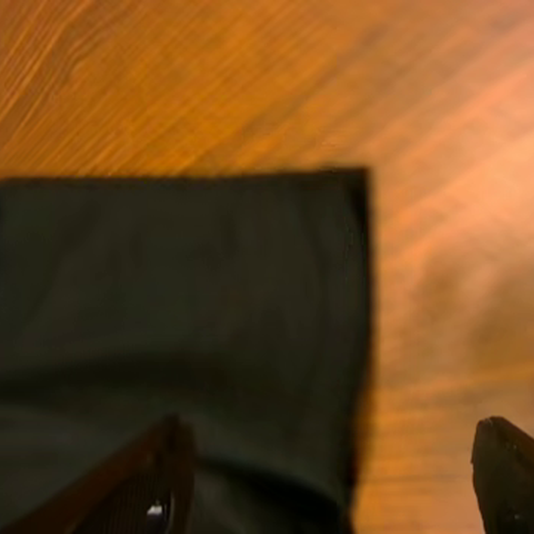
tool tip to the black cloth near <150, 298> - 17.5 centimetres
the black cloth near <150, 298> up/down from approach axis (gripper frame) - down 4.5 centimetres
